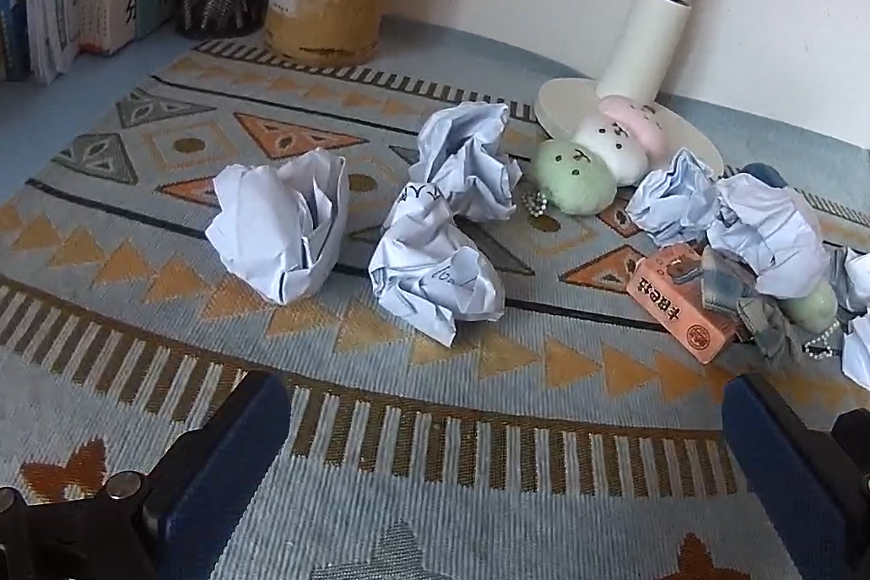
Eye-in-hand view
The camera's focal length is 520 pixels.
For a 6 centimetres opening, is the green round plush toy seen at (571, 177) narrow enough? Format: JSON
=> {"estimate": true}
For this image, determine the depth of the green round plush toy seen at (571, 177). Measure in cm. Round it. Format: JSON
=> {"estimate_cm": 28}
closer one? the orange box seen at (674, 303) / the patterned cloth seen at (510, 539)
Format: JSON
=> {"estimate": "patterned cloth"}
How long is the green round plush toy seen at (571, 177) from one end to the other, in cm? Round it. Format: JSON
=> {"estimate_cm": 5}
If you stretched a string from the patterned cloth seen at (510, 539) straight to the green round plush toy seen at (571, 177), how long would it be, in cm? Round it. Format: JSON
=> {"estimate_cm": 19}
